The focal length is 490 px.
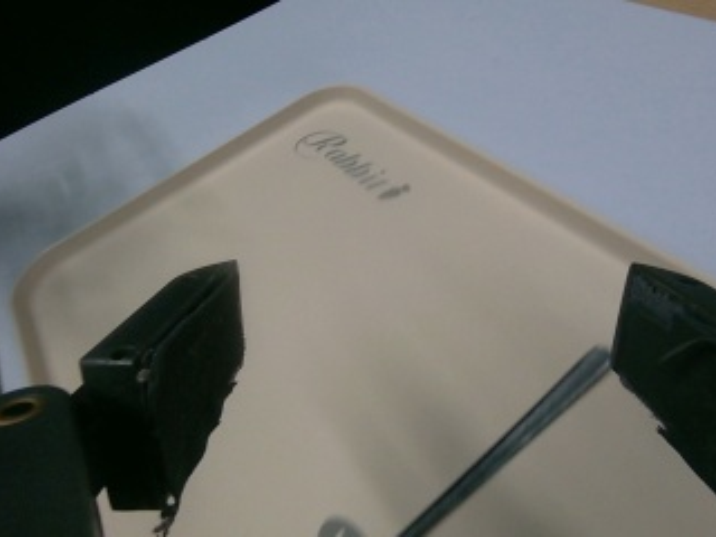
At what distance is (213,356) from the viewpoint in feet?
0.269

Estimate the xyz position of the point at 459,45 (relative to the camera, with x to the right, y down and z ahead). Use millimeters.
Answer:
(81, -176, 380)

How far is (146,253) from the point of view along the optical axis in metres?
0.310

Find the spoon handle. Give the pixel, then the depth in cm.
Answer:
(515, 446), 18.5 cm

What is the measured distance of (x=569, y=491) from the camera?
171 millimetres

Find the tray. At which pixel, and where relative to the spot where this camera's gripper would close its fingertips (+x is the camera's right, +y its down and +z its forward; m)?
(354, 269), offset (-0.015, -0.006, 0.149)

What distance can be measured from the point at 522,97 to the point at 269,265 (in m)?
0.201

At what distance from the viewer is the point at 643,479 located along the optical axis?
0.548 ft

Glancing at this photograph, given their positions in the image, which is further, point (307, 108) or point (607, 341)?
point (307, 108)

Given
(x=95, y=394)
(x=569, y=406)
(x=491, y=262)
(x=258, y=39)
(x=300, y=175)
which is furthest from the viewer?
(x=258, y=39)

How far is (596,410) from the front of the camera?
185mm

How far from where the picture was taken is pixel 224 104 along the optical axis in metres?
0.411

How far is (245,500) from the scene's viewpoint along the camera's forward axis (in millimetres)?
198

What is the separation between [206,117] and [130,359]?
1.237 feet

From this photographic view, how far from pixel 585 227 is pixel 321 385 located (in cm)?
14.9

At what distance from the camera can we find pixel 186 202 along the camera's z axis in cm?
33.3

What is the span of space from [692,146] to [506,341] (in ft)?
0.531

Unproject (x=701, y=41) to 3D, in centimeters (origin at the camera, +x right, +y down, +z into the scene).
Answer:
(23.1, -15.3, 31.4)

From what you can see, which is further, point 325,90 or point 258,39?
point 258,39
